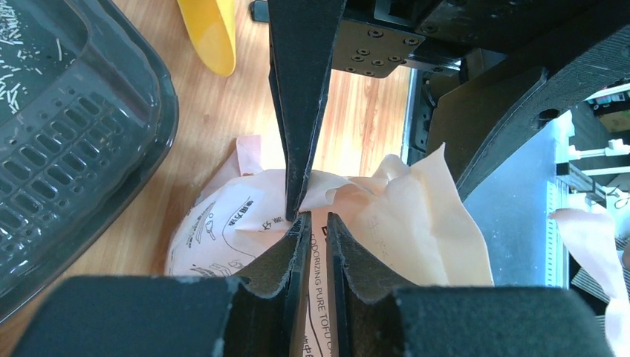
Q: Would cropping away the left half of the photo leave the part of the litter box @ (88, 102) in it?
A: no
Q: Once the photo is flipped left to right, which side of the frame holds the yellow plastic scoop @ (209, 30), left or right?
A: right
